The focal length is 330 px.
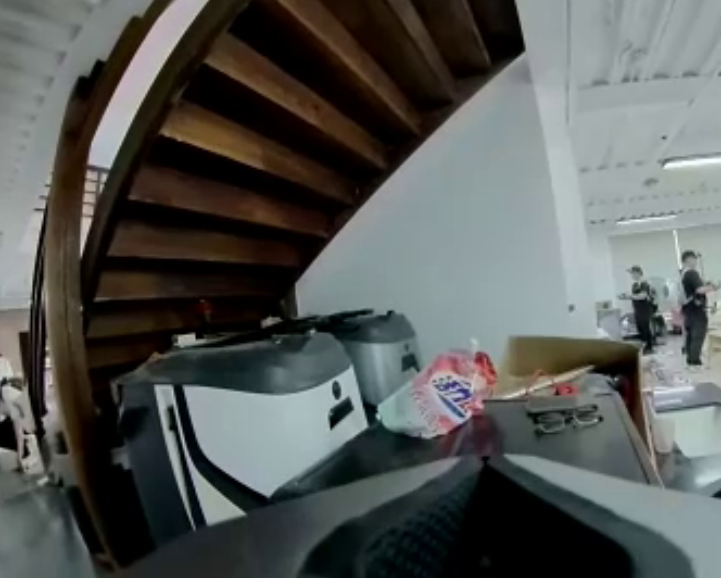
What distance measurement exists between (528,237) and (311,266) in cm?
136.6

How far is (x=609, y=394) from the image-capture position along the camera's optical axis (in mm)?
612

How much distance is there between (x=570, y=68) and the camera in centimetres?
136.3

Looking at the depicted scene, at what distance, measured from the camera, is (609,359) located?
3.325 ft

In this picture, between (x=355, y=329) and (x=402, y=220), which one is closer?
(x=355, y=329)

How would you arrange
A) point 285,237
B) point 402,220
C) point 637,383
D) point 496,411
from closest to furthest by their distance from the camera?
point 496,411
point 637,383
point 402,220
point 285,237

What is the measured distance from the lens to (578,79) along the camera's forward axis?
1.750 meters

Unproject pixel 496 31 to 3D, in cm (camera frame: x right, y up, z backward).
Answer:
(62.1, 141.7, -142.0)

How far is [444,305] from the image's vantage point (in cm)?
180.4

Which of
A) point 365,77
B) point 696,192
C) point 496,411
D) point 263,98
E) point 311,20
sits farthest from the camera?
point 696,192

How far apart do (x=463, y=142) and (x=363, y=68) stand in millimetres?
718

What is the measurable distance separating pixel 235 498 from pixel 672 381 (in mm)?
2212

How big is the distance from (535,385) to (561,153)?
1605 millimetres

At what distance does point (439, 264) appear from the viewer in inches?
70.98

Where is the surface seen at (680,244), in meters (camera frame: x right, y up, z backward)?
(4.769, 0.765, -3.426)

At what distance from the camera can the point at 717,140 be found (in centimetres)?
193.7

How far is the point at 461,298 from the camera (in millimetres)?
1754

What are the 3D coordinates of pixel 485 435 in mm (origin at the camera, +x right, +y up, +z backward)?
(239, -303, -600)

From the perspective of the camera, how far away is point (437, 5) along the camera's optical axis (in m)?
1.154

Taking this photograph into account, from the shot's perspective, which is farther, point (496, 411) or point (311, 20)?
point (311, 20)

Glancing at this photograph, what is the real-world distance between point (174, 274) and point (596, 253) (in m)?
5.247

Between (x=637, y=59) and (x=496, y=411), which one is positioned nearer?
(x=496, y=411)

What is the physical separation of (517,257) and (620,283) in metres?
3.955
